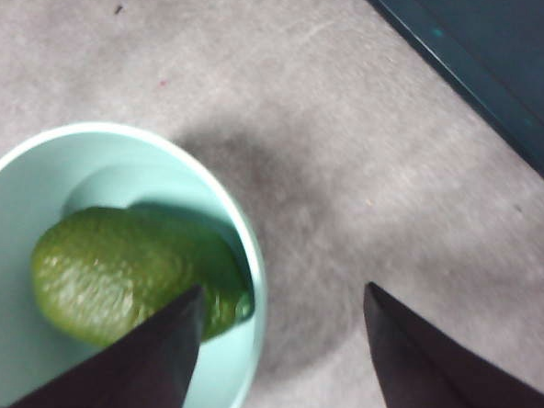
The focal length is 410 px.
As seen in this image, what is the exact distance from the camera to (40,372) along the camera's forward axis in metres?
0.170

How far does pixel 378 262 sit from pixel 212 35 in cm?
12.6

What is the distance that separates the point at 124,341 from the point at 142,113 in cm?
13.4

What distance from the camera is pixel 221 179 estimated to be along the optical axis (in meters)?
0.190

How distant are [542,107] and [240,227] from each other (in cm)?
12.6

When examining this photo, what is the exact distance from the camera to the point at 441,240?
0.168 metres

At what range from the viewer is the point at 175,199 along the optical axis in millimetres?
182

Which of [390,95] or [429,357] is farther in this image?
[390,95]

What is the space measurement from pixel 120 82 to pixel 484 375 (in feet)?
0.628

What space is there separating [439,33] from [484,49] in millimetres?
19

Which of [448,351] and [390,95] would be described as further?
[390,95]

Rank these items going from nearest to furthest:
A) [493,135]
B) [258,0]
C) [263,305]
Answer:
[263,305]
[493,135]
[258,0]

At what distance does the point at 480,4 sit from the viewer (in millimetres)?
163

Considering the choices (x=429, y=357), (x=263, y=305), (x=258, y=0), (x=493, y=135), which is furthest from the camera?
(x=258, y=0)

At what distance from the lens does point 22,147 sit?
14.8 centimetres

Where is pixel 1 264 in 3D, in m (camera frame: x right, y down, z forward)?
(-0.106, 0.024, 0.166)

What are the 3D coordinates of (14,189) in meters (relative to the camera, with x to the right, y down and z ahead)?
(-0.095, -0.005, 0.156)

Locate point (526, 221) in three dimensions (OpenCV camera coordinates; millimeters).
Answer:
(100, 7, 161)

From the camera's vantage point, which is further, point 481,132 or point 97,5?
point 97,5

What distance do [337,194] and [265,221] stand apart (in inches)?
1.36

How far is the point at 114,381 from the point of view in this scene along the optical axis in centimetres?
7.6

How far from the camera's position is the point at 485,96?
160 millimetres

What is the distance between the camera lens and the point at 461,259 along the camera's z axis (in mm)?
167
